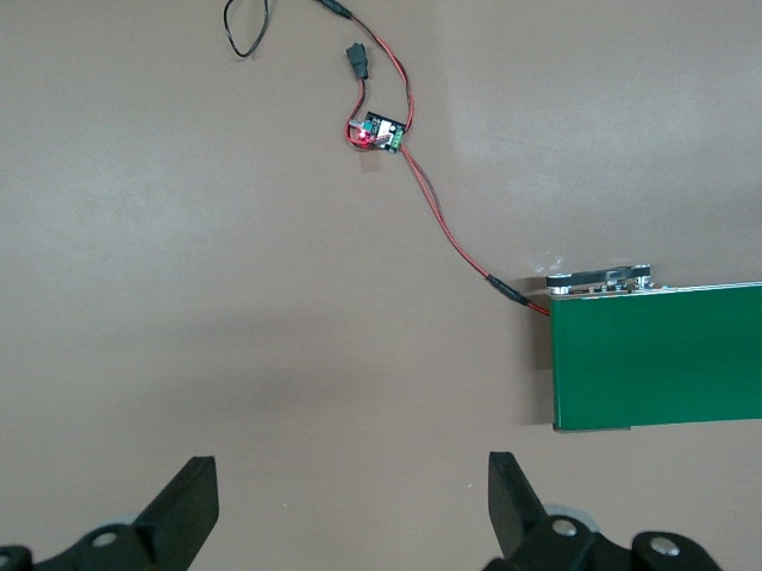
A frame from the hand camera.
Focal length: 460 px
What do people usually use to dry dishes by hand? A dish towel.
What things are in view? A green box-like object with a black strip on top, a small circuit board, red and black wires with connectors, and two black gripper jaws on a plain greyish surface.
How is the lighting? Dim and soft, with faint shadows.
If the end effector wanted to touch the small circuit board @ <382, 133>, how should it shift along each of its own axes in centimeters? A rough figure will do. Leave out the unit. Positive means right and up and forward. [1, 21, 40]
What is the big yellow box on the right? It's green, not yellow; I can't tell exactly what it is.
